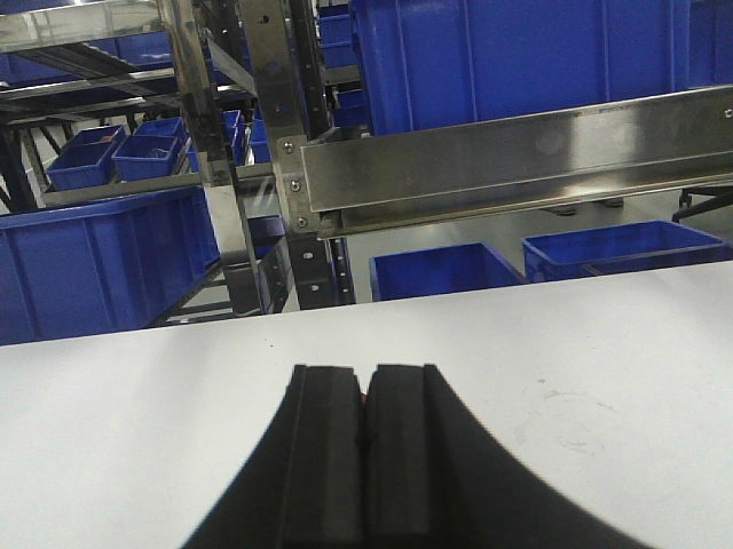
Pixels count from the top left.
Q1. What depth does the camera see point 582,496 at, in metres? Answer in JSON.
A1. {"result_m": 0.344}

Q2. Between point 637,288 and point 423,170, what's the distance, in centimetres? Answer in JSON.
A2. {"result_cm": 24.6}

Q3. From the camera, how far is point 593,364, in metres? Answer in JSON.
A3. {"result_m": 0.466}

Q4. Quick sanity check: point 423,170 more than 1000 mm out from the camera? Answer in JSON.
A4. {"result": false}

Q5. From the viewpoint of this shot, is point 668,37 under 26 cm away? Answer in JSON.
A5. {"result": false}

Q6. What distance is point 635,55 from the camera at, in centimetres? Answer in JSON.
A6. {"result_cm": 57.9}

